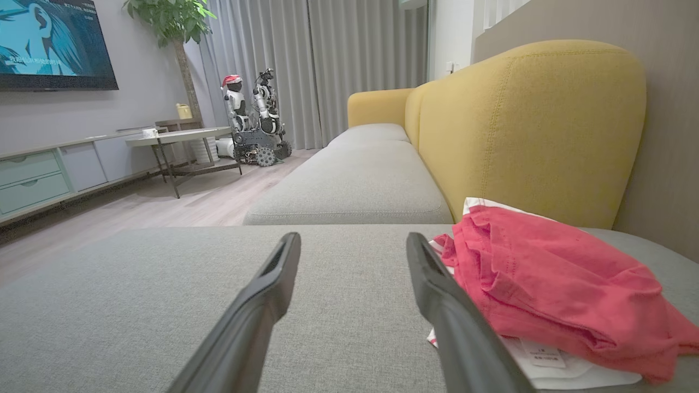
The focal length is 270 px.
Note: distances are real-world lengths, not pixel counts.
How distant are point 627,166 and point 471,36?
144.2cm

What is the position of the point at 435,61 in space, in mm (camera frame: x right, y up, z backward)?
(869, 1602, -2726)

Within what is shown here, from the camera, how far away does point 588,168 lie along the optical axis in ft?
1.643

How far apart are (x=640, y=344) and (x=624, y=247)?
0.310m

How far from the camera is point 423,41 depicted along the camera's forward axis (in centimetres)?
314.0

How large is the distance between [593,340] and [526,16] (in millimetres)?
1220

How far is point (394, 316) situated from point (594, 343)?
0.504 ft

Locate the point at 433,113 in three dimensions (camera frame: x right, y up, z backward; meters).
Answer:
(0.329, 0.413, -1.058)

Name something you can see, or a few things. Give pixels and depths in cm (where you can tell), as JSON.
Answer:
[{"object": "television", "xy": [49, 38]}, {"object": "low cabinet", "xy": [33, 174]}, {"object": "white label", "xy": [538, 354], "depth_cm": 20.8}, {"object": "wooden floor", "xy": [180, 204], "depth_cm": 187.8}, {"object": "plant", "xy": [169, 21], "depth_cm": 260.8}, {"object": "sofa", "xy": [523, 125], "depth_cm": 49.3}]

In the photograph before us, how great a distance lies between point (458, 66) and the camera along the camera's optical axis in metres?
1.859

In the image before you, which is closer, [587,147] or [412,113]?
[587,147]

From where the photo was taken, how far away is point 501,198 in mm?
558

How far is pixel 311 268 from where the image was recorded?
1.164 feet

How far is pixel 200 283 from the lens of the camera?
346 millimetres

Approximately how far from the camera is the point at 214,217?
161.3 cm

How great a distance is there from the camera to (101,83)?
2.188 m

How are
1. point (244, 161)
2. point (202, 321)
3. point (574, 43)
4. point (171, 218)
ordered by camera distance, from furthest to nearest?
point (244, 161) → point (171, 218) → point (574, 43) → point (202, 321)

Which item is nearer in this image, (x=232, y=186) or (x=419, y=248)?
(x=419, y=248)
